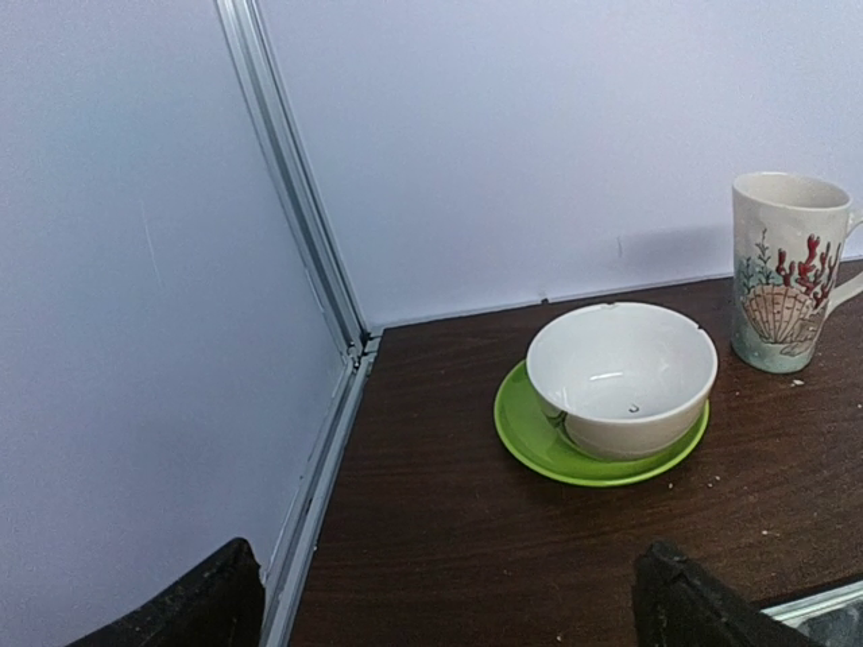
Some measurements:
Which way should the camera turn, left or right, for the shell-patterned mug to leave the frame before whatever is at the centre of the current view does?
left
Pushed sideways the long way to the frame's border, which border does the shell-patterned mug hit, right or left?
left
